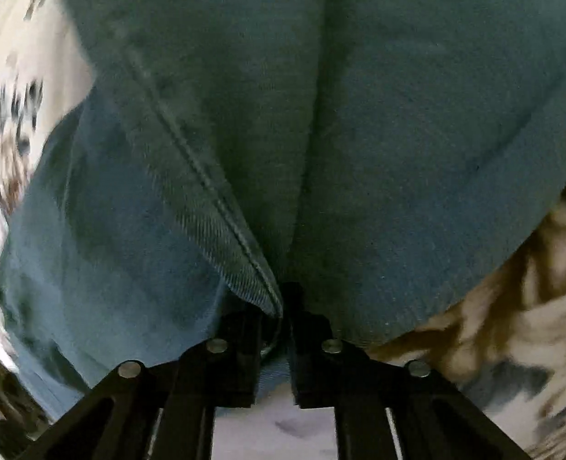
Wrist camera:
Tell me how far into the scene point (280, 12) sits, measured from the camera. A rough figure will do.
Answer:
0.08 m.
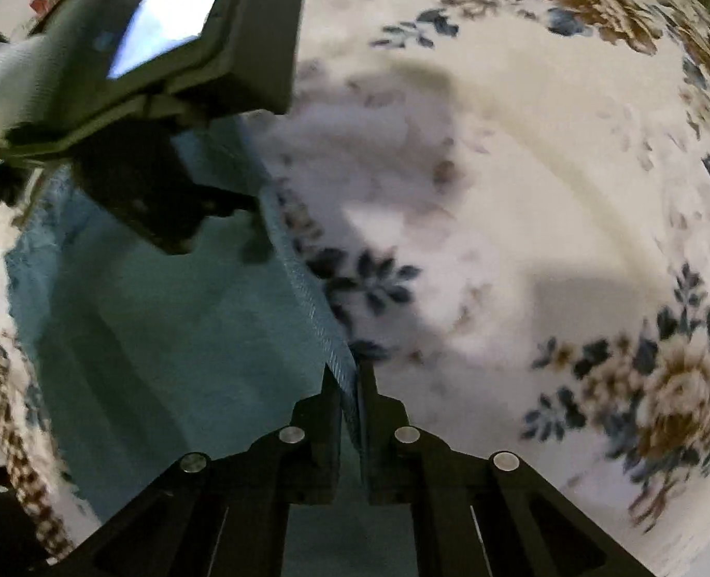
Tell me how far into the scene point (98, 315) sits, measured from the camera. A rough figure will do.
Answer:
0.15 m.
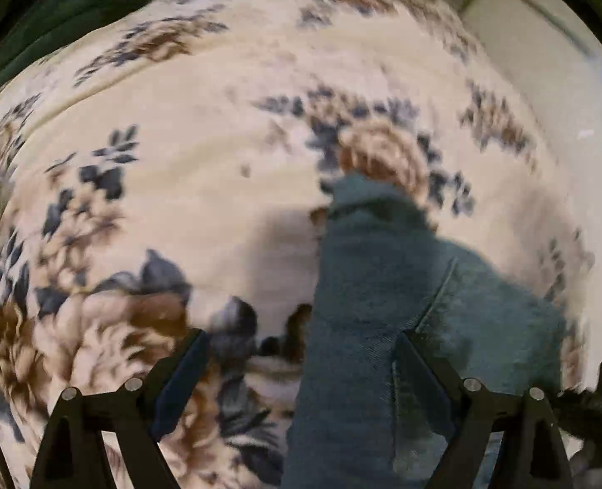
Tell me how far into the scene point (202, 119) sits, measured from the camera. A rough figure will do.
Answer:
0.21 m.
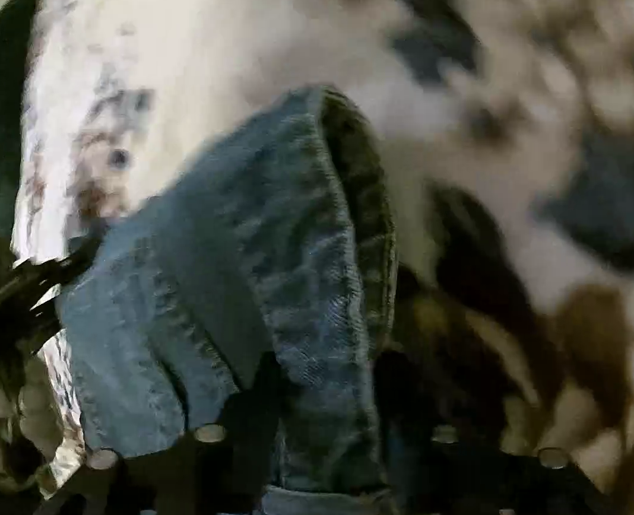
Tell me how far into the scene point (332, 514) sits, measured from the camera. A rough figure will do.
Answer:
0.10 m.
